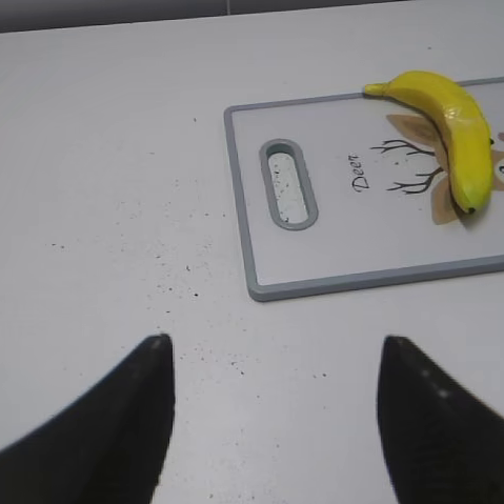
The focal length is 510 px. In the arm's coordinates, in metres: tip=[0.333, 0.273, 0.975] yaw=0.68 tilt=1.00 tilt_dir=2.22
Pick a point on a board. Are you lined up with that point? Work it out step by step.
Board: at (275, 264)
Spot straight below the gripper: below the picture
Error right in the picture ≈ 0.012 m
Error up in the picture ≈ 0.172 m
Picture right, in the arm's axes = (cos(yaw), sin(yaw)) = (cos(0.68), sin(0.68)) = (0.778, 0.629)
Picture up, in the arm's axes = (-sin(yaw), cos(yaw)) = (-0.629, 0.778)
Move = error right × picture right + error up × picture up = 0.012 × (0.778, 0.629) + 0.172 × (-0.629, 0.778) = (-0.099, 0.141) m
Target = tip + move = (0.333, 0.273) + (-0.099, 0.141) = (0.234, 0.414) m
Length of the move = √((-0.099)² + 0.141²) = 0.172 m
Lined up (within 0.02 m)? 0.172 ≥ 0.02, so no
